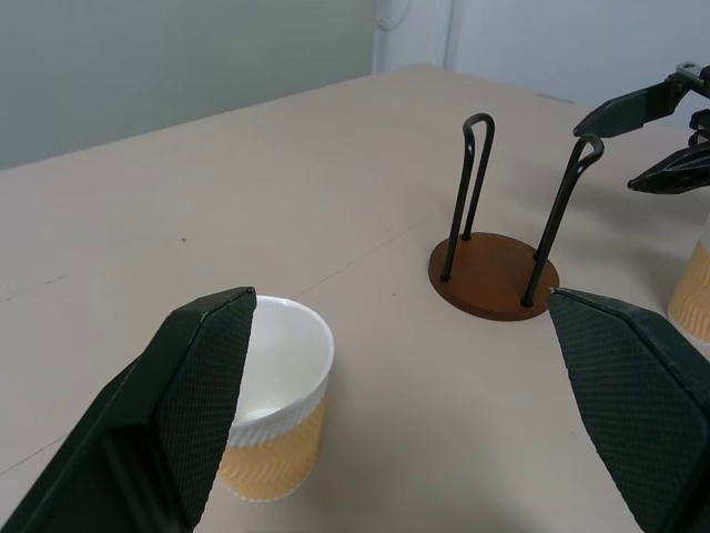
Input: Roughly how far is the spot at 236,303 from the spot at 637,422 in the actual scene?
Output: The 3D distance between the spot at 236,303 and the spot at 637,422 comes to 8 centimeters.
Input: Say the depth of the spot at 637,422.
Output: The distance between the lens and the spot at 637,422 is 7 centimeters.
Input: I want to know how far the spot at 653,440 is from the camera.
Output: Relative to the camera, the spot at 653,440 sits at a depth of 7 centimeters.
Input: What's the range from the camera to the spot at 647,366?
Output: Along the camera's viewing axis, the spot at 647,366 is 7 centimeters out.
